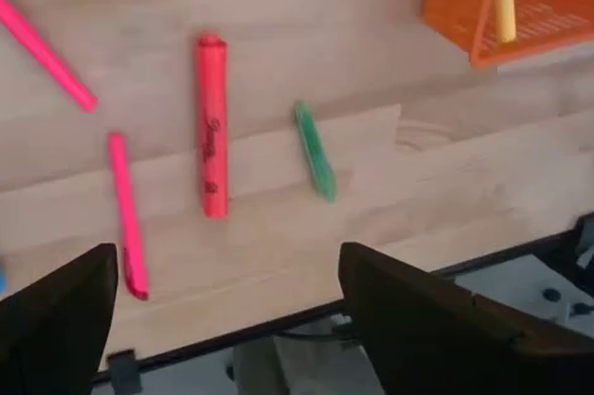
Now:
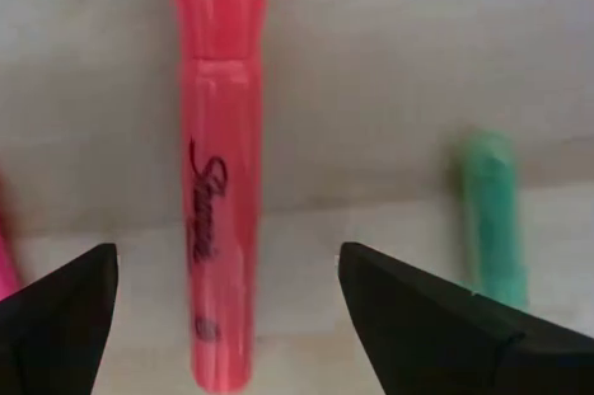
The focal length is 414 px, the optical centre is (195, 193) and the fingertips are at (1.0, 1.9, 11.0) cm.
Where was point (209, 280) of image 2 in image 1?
[213, 165]
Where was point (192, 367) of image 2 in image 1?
[203, 209]
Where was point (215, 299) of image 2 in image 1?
[216, 173]
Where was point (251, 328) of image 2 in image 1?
[228, 190]
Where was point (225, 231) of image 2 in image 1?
[216, 145]
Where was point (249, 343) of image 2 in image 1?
[228, 197]
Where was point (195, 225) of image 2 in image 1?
[207, 145]
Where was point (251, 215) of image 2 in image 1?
[226, 139]
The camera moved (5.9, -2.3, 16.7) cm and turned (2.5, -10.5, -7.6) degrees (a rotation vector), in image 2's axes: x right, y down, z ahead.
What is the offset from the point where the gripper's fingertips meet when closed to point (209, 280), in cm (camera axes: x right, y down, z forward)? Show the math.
Match in image 1: (213, 165)
Lens distortion: small
Corrected for the turn = (213, 165) rotated by (-2.5, 10.5, 7.6) degrees = (293, 190)
Disparity in y = 190 − 280 = -90 px
Pixels from centre = 190 − 193 = -3 px
Depth = (focal length × move down − pixels from centre × move ahead) / disparity = (414 × (-2.3) − (-3) × 16.7) / (-90) = (-952.2 − (-50.1)) / (-90) = -902.1 / (-90) = 10.0 cm
Right of the camera = (x − centre x) × depth / focal length = (209 − 195) × 10.0 / 414 = 0.3 cm
Down from the camera = (y − centre y) × depth / focal length = (280 − 193) × 10.0 / 414 = 2.1 cm
From the fingertips = (right, down, depth) − fingertips = (0.3, 2.1, 10.0) − (1.0, 1.9, 11.0) = (-0.7, 0.2, -1.0) cm
Between the fingers? yes
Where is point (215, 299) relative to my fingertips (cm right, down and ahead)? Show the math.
Match in image 1: (216, 173)
Lens distortion: small
Corrected for the turn = (216, 173) rotated by (-2.5, 10.5, 7.6) degrees = (295, 199)
Disparity in y = 199 − 299 = -100 px
Pixels from centre = 199 − 193 = 6 px
Depth = (focal length × move down − pixels from centre × move ahead) / disparity = (414 × (-2.3) − 6 × 16.7) / (-100) = (-952.2 − 100.2) / (-100) = -1052.4 / (-100) = 10.5 cm
Right of the camera = (x − centre x) × depth / focal length = (215 − 195) × 10.5 / 414 = 0.5 cm
Down from the camera = (y − centre y) × depth / focal length = (299 − 193) × 10.5 / 414 = 2.7 cm
From the fingertips = (right, down, depth) − fingertips = (0.5, 2.7, 10.5) − (1.0, 1.9, 11.0) = (-0.5, 0.8, -0.5) cm
Between the fingers? yes
